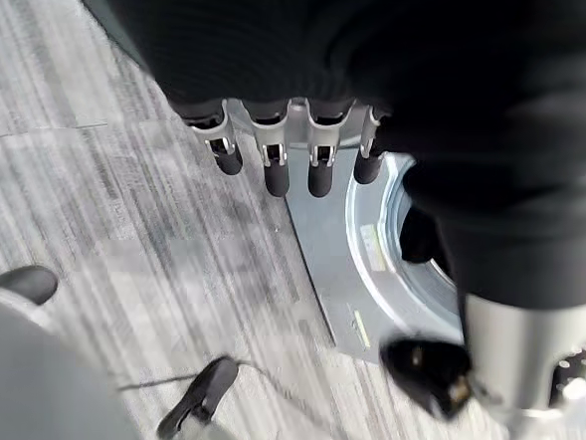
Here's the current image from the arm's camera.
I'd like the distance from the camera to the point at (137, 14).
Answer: 0.064 meters
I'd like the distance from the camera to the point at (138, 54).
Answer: 0.075 meters
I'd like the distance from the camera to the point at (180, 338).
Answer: 0.580 meters
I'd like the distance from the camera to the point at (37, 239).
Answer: 0.493 meters
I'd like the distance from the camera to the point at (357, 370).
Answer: 0.807 meters
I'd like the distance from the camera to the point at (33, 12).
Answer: 0.529 meters
